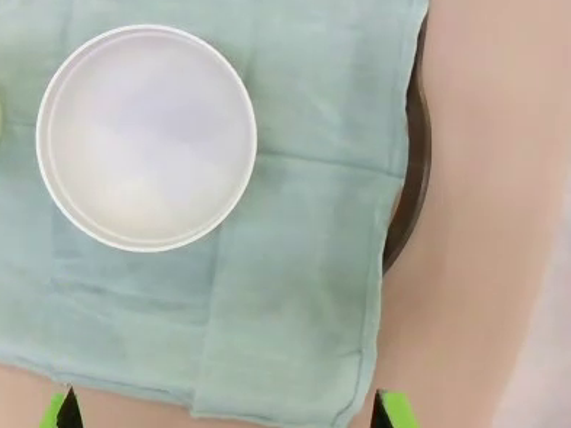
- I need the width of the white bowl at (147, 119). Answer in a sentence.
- My estimate is 12.0 centimetres.
